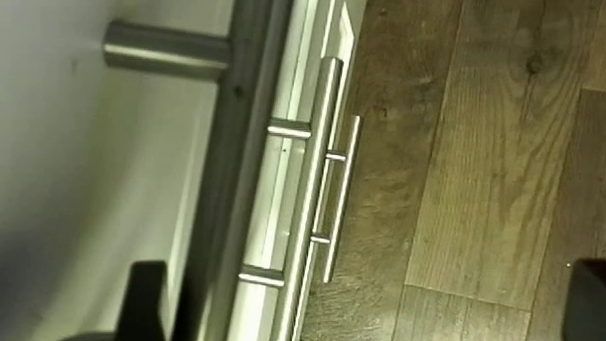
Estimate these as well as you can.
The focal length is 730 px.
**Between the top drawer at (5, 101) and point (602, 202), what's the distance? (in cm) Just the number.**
86.2

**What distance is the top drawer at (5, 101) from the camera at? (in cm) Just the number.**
11.0

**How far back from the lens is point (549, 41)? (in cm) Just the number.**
88.7

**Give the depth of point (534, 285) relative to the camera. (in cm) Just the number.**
88.6

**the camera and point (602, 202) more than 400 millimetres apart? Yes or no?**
yes

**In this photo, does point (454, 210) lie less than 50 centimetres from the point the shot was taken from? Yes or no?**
no

